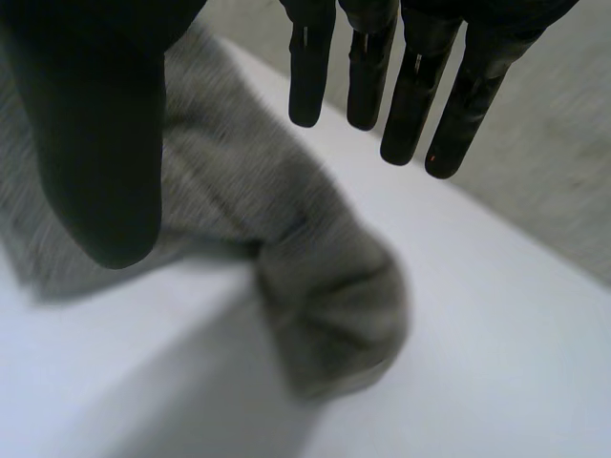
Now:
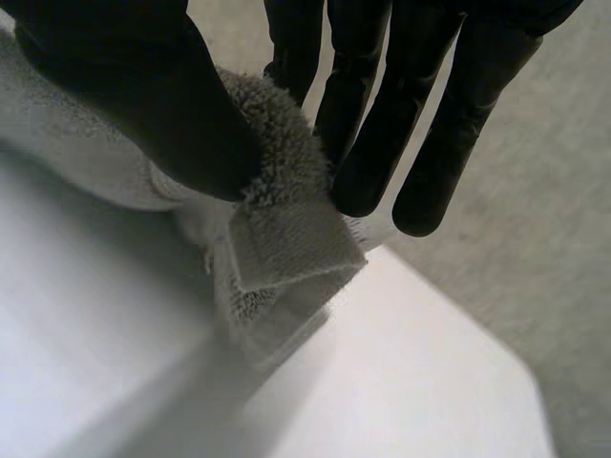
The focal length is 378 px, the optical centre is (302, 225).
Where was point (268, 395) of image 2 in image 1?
[401, 373]
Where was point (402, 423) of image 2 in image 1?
[544, 395]
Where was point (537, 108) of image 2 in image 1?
out of view
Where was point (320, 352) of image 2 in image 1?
[441, 323]
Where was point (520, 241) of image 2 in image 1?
out of view
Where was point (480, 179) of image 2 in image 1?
[598, 115]
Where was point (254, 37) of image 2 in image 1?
out of view
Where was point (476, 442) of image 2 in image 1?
out of view
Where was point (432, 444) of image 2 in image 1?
[583, 418]
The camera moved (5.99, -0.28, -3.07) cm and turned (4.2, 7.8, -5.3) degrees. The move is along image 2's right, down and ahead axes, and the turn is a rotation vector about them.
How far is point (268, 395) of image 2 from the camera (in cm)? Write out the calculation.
Match in image 1: (401, 373)
Lens distortion: small
Without the rotation = (401, 373) rotated by (-4.2, -7.8, 5.3) degrees = (335, 408)
Shift in x = 335 - 268 = 67 px
Pixels from centre = 335 - 302 = 33 px
Depth = (focal length * move right - pixels from centre * move ahead) / shift = (378 * 5.99 - 33 * (-3.07)) / 67 = (2264.22 - (-101.31)) / 67 = 2365.53 / 67 = 35.3 cm
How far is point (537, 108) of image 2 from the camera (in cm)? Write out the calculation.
Match in image 1: out of view, so can't triangulate
Depth ≈ 56.2 cm
